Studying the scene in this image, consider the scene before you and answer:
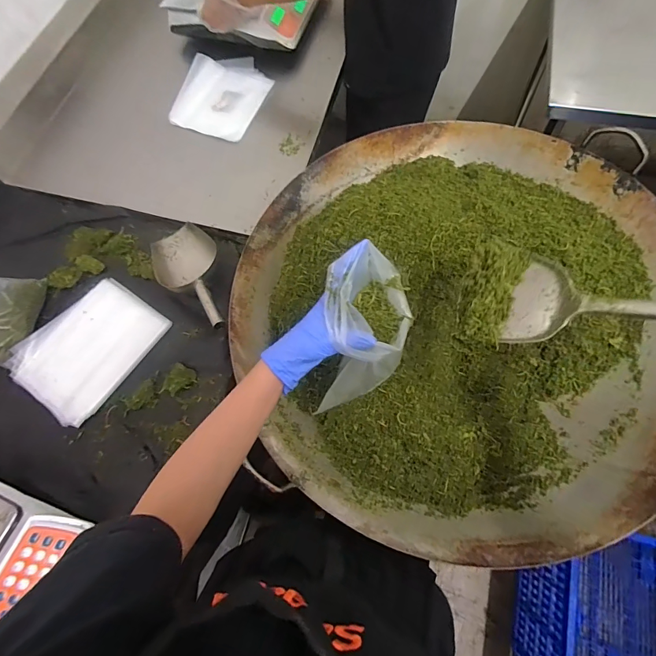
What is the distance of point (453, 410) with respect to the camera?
69.2cm

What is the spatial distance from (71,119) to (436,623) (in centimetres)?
124.3

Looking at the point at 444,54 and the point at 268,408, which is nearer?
the point at 268,408

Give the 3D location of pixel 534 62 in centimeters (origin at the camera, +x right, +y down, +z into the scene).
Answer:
(78.4, -100.7, 134.7)

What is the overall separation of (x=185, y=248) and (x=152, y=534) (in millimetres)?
591

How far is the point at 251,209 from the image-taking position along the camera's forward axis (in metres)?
0.799

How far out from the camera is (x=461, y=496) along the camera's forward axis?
1.983 feet

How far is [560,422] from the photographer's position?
0.672 metres

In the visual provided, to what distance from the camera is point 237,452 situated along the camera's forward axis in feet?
1.376

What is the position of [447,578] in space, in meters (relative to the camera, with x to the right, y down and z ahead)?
(0.397, 0.820, 1.264)

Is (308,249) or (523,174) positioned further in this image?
(523,174)

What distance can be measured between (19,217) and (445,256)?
91.9 centimetres

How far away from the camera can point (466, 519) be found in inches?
22.54

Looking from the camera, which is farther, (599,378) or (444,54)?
(444,54)

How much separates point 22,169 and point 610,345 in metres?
1.302

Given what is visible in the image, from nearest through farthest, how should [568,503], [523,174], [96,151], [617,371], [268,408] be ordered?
[268,408] < [568,503] < [617,371] < [523,174] < [96,151]

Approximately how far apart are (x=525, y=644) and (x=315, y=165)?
1.398 metres

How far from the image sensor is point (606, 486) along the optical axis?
0.545 metres

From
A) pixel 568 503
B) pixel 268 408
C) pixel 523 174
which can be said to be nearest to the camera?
pixel 268 408

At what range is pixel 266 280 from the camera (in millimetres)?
750

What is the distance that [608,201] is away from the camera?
2.299 feet

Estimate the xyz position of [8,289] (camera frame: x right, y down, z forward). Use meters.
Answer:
(-0.588, -0.073, 0.725)

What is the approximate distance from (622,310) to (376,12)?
2.689ft
